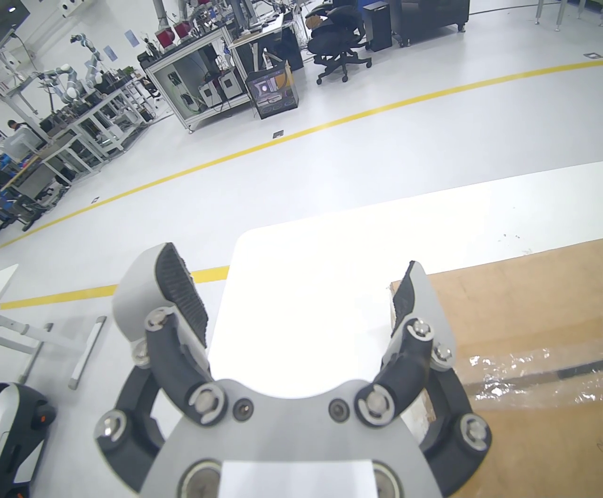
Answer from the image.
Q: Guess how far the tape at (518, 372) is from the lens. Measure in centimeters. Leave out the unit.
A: 18
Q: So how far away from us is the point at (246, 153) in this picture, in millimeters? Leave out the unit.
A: 2251
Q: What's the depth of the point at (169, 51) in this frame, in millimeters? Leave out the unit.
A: 2530
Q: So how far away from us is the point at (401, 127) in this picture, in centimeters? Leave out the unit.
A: 171
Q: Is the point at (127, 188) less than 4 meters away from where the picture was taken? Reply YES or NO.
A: YES
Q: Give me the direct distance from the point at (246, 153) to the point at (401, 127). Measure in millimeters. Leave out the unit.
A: 1417
